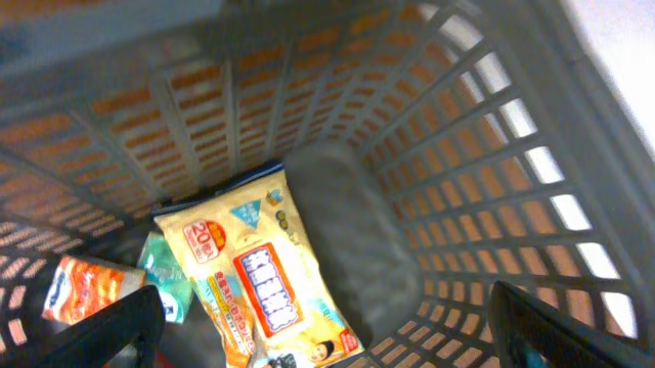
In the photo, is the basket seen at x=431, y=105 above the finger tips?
Yes.

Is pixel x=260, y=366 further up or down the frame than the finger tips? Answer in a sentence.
Pixel x=260, y=366 is further down in the frame.

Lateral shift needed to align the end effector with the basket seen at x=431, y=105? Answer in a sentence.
In the left-right direction, the basket seen at x=431, y=105 is displaced from the claw by 8.5 cm right.

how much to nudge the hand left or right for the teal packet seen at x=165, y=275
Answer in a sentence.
The lateral move that lines the hand up with the teal packet seen at x=165, y=275 is 14.8 cm left.

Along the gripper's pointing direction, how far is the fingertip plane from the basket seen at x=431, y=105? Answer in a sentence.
Depth-wise, along the approach, the basket seen at x=431, y=105 lies in front of the fingers by 20.6 cm.

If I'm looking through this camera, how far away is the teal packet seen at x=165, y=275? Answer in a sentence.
In camera coordinates, the teal packet seen at x=165, y=275 has a depth of 30.0 cm.

